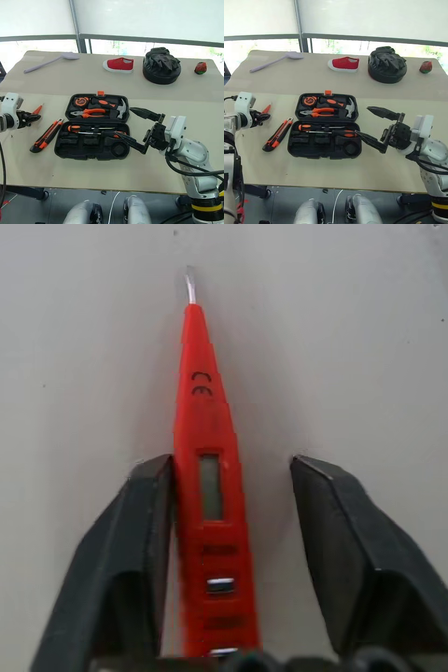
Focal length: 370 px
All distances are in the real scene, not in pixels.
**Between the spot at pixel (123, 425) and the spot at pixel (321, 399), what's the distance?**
around 5.9cm

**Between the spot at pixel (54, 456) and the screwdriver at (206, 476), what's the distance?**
around 4.5cm

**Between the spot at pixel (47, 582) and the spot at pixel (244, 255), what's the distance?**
around 11.9cm

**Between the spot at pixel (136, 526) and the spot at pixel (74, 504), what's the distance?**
around 3.9cm

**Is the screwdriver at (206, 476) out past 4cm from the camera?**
yes

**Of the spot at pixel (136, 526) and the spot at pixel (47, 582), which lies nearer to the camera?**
the spot at pixel (136, 526)

